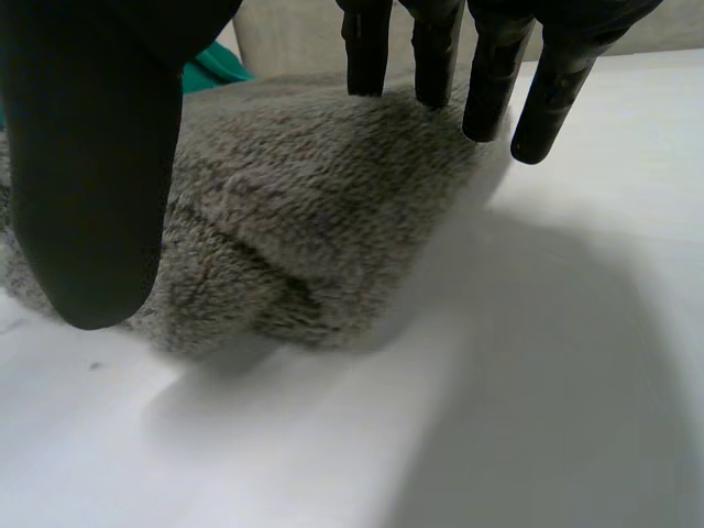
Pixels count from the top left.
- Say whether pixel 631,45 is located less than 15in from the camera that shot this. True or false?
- false
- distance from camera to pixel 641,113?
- 11.4in
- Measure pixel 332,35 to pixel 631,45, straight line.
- 18.4in
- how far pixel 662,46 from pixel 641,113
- 14.3in
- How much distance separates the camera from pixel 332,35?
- 30.4in
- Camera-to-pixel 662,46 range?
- 21.3in
